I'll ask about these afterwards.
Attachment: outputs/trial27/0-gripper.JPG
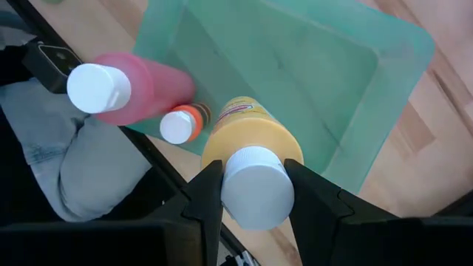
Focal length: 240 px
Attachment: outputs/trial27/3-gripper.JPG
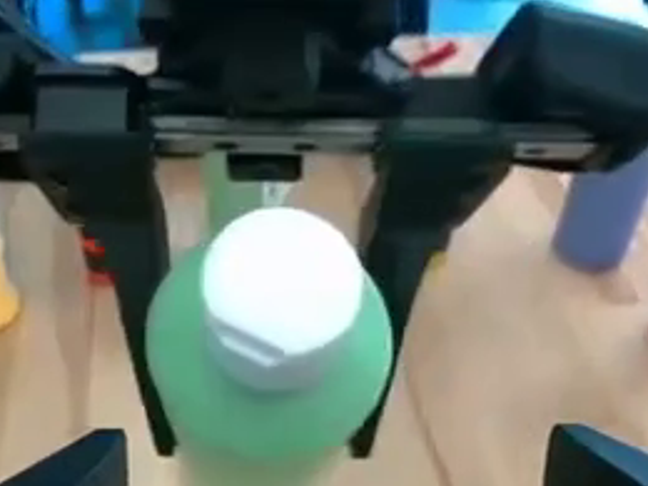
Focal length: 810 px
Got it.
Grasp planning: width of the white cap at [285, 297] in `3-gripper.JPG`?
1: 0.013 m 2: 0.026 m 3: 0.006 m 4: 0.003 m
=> 2
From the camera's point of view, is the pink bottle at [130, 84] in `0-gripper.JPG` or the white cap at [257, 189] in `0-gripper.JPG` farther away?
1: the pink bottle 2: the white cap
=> 1
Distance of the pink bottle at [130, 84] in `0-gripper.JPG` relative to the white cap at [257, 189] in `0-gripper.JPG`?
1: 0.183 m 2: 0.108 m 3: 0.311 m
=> 2
